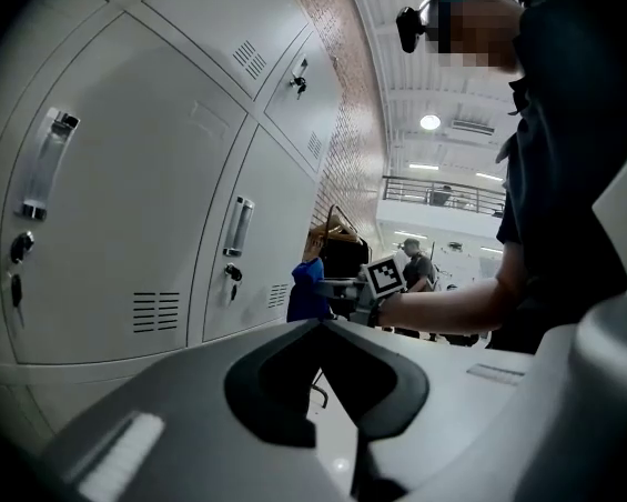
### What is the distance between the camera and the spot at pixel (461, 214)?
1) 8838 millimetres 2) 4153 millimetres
2)

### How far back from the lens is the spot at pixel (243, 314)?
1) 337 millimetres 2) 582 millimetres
1)

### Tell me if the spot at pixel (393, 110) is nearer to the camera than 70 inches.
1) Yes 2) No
2)

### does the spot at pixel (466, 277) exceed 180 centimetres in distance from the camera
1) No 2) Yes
2)

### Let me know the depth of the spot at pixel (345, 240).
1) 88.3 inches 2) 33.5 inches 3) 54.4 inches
3)

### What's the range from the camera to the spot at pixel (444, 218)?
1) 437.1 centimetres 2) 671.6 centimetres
1)

